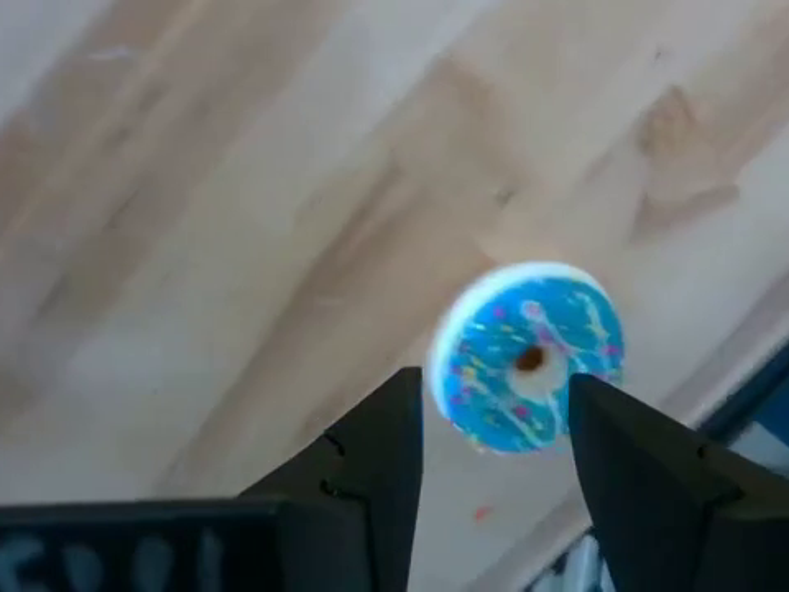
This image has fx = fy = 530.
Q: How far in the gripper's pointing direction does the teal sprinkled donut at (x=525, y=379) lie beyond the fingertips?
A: Around 0.7 in forward.
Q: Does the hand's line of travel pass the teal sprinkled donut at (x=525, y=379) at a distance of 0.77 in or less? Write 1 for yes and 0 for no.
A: 1
